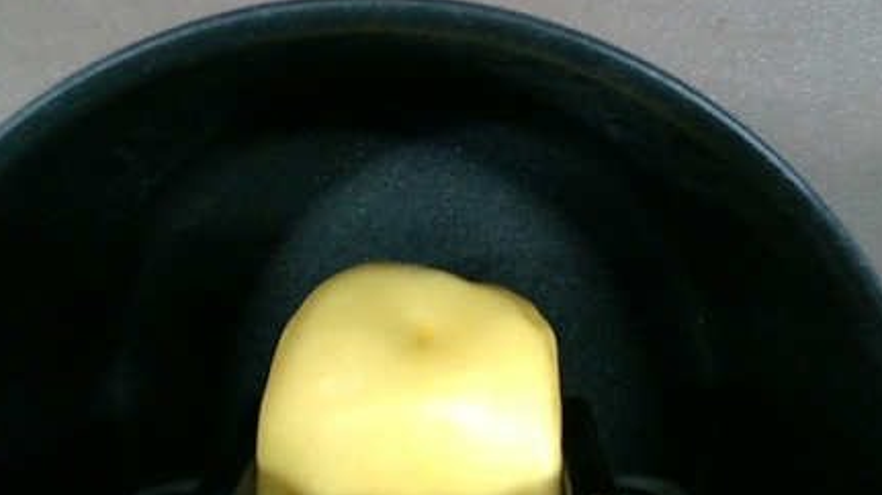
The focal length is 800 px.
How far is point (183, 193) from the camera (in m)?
0.183
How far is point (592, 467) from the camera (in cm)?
12.7
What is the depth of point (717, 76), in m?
0.193
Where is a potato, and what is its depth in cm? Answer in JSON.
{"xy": [410, 428], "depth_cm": 12.7}
